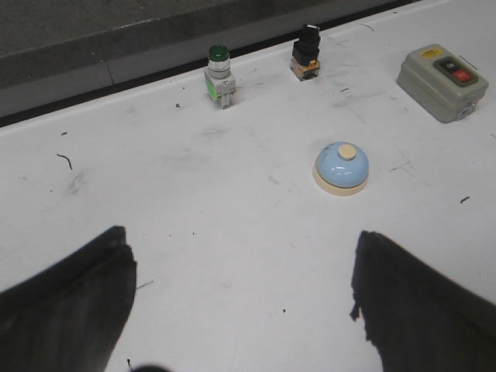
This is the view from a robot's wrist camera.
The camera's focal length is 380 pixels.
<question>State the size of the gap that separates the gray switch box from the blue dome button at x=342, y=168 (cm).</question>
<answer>14.5</answer>
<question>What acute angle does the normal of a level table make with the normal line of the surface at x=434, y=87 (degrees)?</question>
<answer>85</answer>
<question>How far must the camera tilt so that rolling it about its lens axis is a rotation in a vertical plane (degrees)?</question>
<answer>56</answer>
